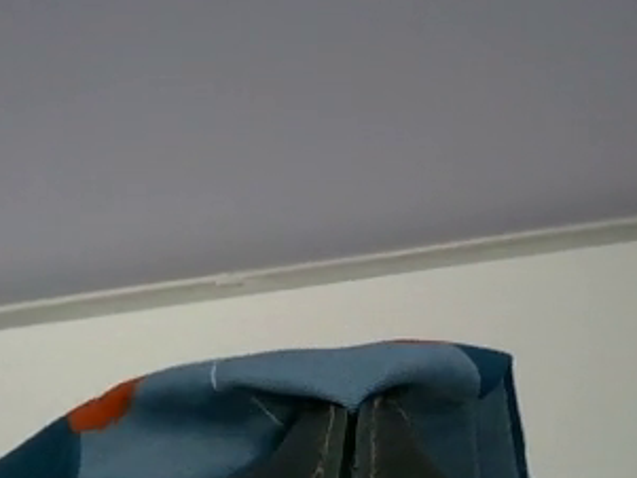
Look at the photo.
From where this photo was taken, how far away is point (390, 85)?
67.3 cm.
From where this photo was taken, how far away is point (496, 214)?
78.6 cm.
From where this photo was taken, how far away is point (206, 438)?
14.2 cm.
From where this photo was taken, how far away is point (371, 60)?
65.5 cm.
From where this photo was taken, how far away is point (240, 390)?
14.2 cm.
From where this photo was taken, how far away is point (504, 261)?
78.1 cm.
